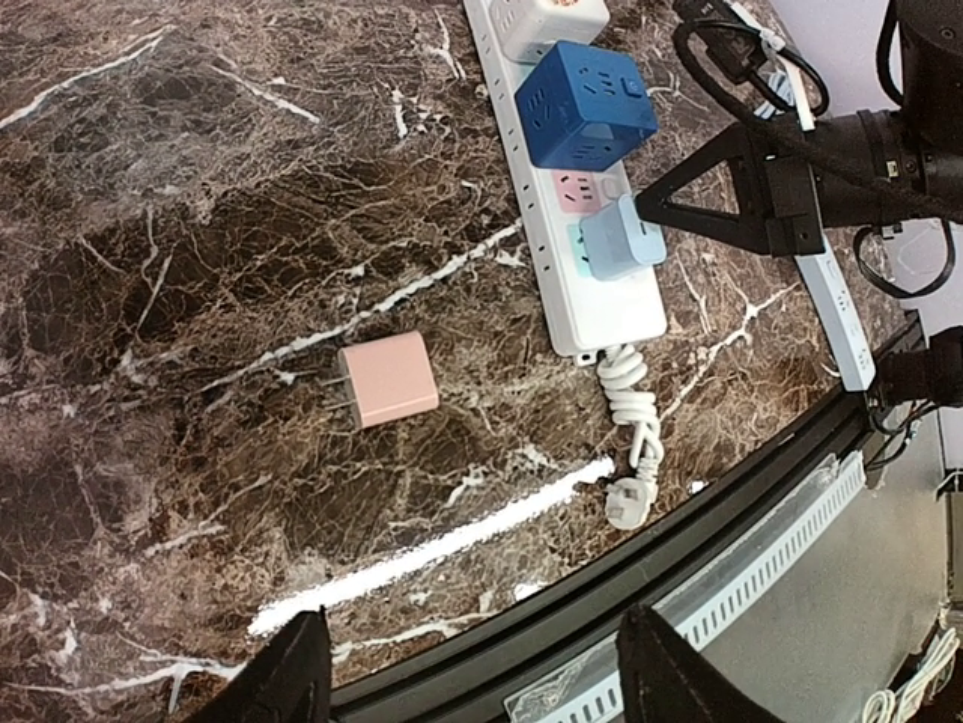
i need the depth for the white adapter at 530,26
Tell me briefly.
Roughly 275 mm.
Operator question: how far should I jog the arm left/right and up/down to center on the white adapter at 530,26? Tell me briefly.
Jog 34 mm to the right and 168 mm up.
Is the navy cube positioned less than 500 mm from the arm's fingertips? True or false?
True
